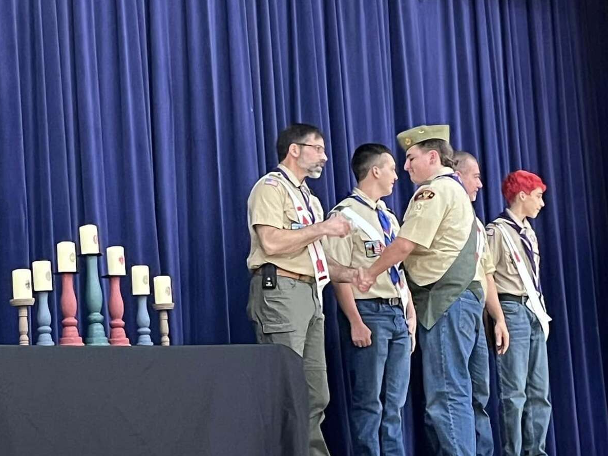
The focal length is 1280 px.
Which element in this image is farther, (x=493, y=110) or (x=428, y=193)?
(x=493, y=110)

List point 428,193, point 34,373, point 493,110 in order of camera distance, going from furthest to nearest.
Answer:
point 493,110
point 428,193
point 34,373

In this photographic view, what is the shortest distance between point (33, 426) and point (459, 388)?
1.62 meters

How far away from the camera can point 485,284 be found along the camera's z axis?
539cm

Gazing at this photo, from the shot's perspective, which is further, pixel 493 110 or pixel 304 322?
pixel 493 110

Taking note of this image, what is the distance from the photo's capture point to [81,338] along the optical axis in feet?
15.2

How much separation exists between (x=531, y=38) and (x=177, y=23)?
223cm

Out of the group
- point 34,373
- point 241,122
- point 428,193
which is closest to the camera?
point 34,373

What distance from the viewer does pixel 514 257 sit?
5.69 metres

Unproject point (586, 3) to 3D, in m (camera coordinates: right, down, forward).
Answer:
(1.51, -1.20, 7.03)

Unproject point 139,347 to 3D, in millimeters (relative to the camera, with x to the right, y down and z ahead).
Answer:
(-502, 363, 3884)

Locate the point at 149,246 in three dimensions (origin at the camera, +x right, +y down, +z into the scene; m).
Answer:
(-0.61, 0.07, 5.03)

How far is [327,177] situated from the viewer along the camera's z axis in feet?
18.6

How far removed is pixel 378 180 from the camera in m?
5.16

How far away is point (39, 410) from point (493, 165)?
10.8 feet

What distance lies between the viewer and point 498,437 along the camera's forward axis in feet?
20.4

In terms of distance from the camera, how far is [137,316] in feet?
14.9

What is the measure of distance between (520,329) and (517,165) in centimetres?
114

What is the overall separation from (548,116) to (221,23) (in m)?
2.04

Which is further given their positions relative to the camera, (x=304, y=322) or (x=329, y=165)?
(x=329, y=165)

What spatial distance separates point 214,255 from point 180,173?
366 mm

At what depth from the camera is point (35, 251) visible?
186 inches

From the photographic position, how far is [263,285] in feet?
15.5
